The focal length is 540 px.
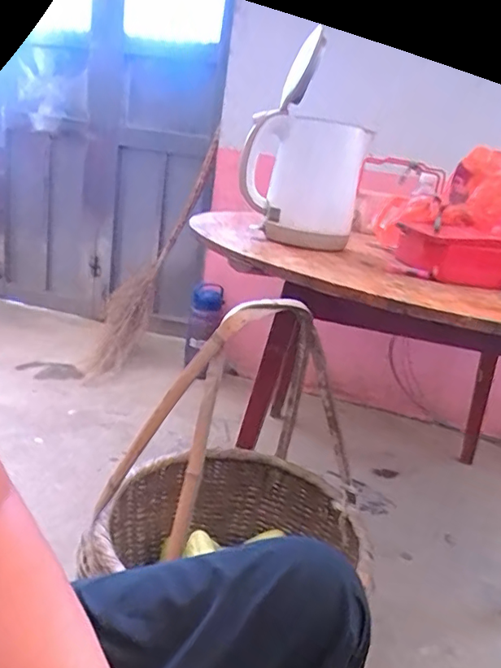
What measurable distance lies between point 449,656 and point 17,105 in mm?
2159

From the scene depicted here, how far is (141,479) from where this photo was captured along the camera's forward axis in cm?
87.5

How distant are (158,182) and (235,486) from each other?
1297 millimetres

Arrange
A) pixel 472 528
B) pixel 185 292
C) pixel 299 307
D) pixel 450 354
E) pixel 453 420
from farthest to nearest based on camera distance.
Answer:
pixel 185 292 → pixel 453 420 → pixel 450 354 → pixel 472 528 → pixel 299 307

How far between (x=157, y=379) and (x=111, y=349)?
19.6 cm

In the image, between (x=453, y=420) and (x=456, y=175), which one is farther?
(x=453, y=420)

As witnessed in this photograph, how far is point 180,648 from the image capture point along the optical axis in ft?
1.20

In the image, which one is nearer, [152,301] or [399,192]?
[399,192]

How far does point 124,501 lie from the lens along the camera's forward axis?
0.87 metres

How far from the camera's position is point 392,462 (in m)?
1.59

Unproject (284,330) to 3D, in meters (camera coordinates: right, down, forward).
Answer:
(0.062, -0.007, 0.979)

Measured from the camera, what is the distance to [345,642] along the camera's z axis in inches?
15.59

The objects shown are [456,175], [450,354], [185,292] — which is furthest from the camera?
[185,292]

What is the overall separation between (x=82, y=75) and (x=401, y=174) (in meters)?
1.20

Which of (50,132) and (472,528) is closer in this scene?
(472,528)

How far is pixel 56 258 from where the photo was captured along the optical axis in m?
2.16

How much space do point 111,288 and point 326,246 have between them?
4.257ft

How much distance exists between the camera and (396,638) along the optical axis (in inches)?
38.45

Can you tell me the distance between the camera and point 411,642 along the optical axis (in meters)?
0.97

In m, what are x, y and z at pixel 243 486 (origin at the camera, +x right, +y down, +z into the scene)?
(-0.012, 0.271, 0.953)

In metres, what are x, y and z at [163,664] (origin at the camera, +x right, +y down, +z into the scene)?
(-0.058, 0.223, 0.361)

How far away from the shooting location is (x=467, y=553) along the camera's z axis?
1.24 m

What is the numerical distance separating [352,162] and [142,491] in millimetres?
650
